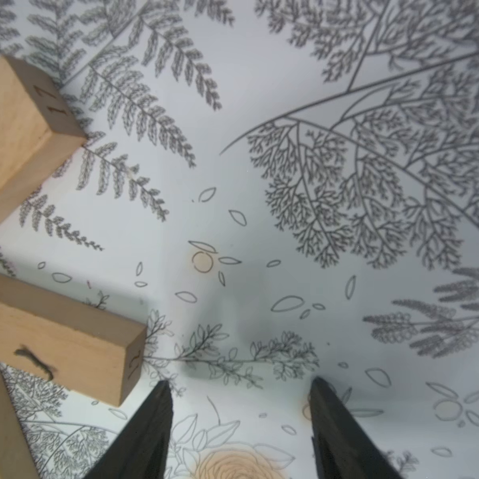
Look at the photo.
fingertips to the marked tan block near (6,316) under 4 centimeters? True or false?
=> False
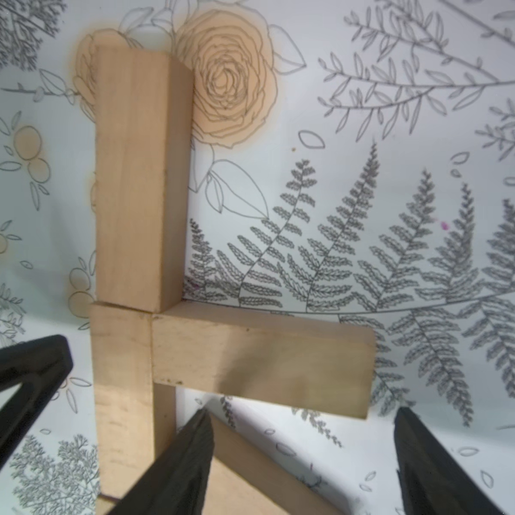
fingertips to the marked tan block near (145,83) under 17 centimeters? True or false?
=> True
